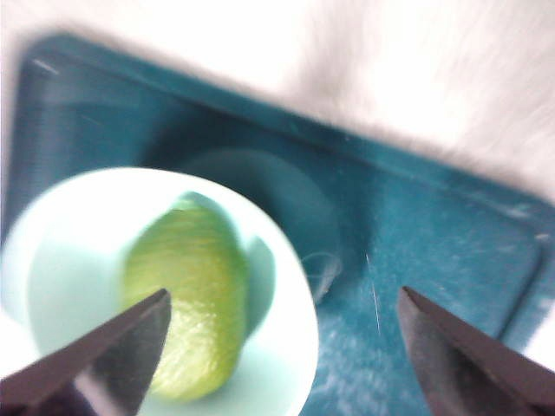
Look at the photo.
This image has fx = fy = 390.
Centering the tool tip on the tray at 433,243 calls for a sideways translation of 63 mm to the right.
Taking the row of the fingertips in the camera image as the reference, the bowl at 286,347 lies below it.
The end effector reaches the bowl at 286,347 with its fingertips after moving 0 mm to the left, 42 mm down and 27 mm forward.
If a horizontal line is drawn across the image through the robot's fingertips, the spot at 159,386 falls below it.
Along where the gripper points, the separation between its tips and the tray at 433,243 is 48 mm.
